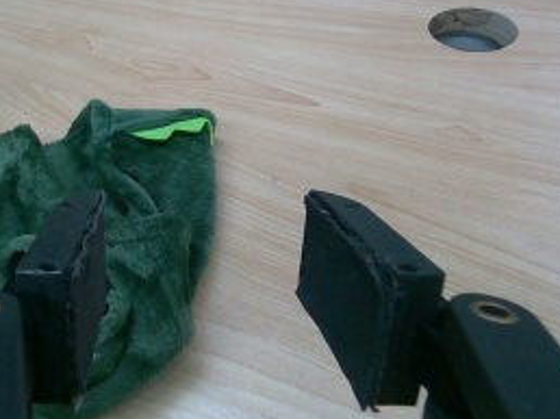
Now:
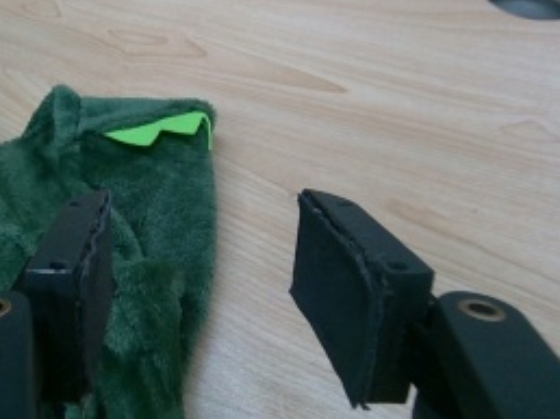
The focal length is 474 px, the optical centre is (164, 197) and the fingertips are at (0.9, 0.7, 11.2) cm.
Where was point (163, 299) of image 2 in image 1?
[177, 239]
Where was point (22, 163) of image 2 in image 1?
[66, 157]
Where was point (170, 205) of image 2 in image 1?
[181, 182]
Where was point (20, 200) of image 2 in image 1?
[66, 183]
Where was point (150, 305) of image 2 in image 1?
[168, 241]
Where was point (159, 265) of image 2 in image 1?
[173, 218]
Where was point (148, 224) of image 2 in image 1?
[164, 197]
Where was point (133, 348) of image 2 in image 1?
[155, 271]
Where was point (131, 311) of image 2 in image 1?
[153, 247]
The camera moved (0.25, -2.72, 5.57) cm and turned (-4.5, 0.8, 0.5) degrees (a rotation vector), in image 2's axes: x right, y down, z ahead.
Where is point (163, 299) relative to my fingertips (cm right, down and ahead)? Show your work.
In image 1: (177, 239)
Lens distortion: small
With the camera's turn undone = (177, 239) rotated by (4.5, -0.8, -0.5) degrees = (171, 202)
Parallax in y = 202 - 299 = -97 px
Pixels from centre = 202 - 197 = 5 px
Depth = (focal length * move down - pixels from centre * move ahead) / parallax = (474 * (-2.72) - 5 * 5.57) / (-97) = (-1289.28 - 27.85) / (-97) = -1317.13 / (-97) = 13.6 cm
Right of the camera = (x - centre x) * depth / focal length = (163 - 164) * 13.6 / 474 = 0.0 cm
Down from the camera = (y - centre y) * depth / focal length = (299 - 197) * 13.6 / 474 = 2.9 cm
Offset = (right, down, depth) - fingertips = (0.0, 2.9, 13.6) - (0.9, 0.7, 11.2) = (-0.9, 2.2, 2.4) cm
Between the fingers? no
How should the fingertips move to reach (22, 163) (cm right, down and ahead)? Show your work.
In image 1: (66, 157)
Lens distortion: small
With the camera's turn undone = (66, 157) rotated by (4.5, -0.8, -0.5) degrees = (58, 120)
Parallax in y = 120 - 163 = -43 px
Pixels from centre = 120 - 197 = -77 px
Depth = (focal length * move down - pixels from centre * move ahead) / parallax = (474 * (-2.72) - (-77) * 5.57) / (-43) = (-1289.28 - (-428.89)) / (-43) = -860.39 / (-43) = 20.0 cm
Right of the camera = (x - centre x) * depth / focal length = (22 - 164) * 20.0 / 474 = -6.0 cm
Down from the camera = (y - centre y) * depth / focal length = (163 - 197) * 20.0 / 474 = -1.4 cm
Offset = (right, down, depth) - fingertips = (-6.0, -1.4, 20.0) - (0.9, 0.7, 11.2) = (-6.9, -2.1, 8.8) cm
Between the fingers? no
